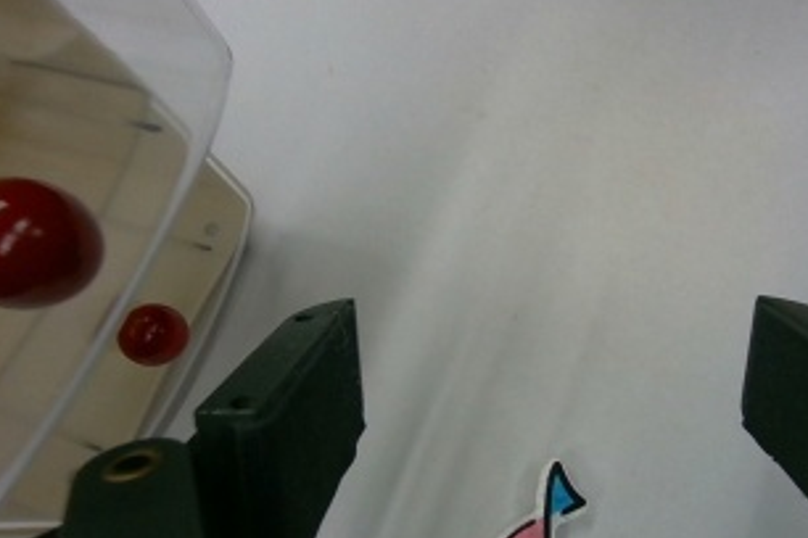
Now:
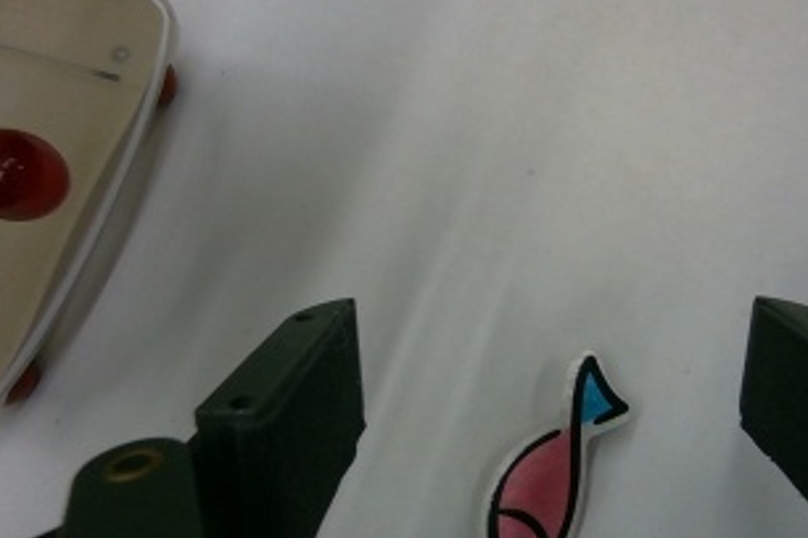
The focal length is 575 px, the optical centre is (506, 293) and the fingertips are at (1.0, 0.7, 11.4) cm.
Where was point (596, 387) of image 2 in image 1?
[562, 486]
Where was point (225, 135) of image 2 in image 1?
[282, 287]
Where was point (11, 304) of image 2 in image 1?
[123, 420]
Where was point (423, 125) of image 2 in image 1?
[434, 280]
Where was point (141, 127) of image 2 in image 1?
[227, 287]
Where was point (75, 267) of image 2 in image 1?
[174, 389]
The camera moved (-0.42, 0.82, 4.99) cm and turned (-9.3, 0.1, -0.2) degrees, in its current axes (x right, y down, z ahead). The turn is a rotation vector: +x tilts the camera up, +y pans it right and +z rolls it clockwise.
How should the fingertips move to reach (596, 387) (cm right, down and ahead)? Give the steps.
In image 1: (562, 486)
Lens distortion: small
With the camera's turn undone = (562, 486) rotated by (9.3, -0.1, 0.2) degrees = (558, 387)
Disparity in x = 558 − 596 = -38 px
Pixels from centre = 558 − 506 = 52 px
Depth = (focal length × move right − pixels from centre × move ahead) / disparity = (575 × (-0.42) − 52 × 4.99) / (-38) = (-241.5 − 259.48) / (-38) = -500.98 / (-38) = 13.2 cm
Right of the camera = (x − centre x) × depth / focal length = (596 − 506) × 13.2 / 575 = 2.1 cm
Down from the camera = (y − centre y) × depth / focal length = (387 − 293) × 13.2 / 575 = 2.2 cm
From the fingertips = (right, down, depth) − fingertips = (2.1, 2.2, 13.2) − (1.0, 0.7, 11.4) = (1.1, 1.5, 1.8) cm
Between the fingers? no
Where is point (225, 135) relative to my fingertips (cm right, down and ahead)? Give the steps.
In image 1: (282, 287)
Lens distortion: small
With the camera's turn undone = (282, 287) rotated by (9.3, -0.1, 0.2) degrees = (278, 192)
Disparity in y = 192 − 135 = 57 px
Pixels from centre = 192 − 293 = -101 px
Depth = (focal length × move down − pixels from centre × move ahead) / disparity = (575 × 0.82 − (-101) × 4.99) / 57 = (471.5 − (-503.99)) / 57 = 975.49 / 57 = 17.1 cm
Right of the camera = (x − centre x) × depth / focal length = (225 − 506) × 17.1 / 575 = -8.4 cm
Down from the camera = (y − centre y) × depth / focal length = (135 − 293) × 17.1 / 575 = -4.7 cm
From the fingertips = (right, down, depth) − fingertips = (-8.4, -4.7, 17.1) − (1.0, 0.7, 11.4) = (-9.4, -5.4, 5.7) cm
Between the fingers? no
